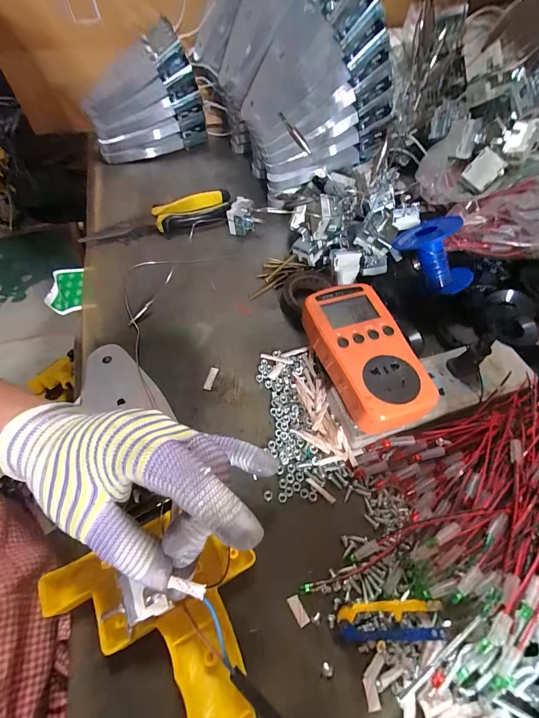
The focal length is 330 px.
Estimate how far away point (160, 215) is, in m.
0.402
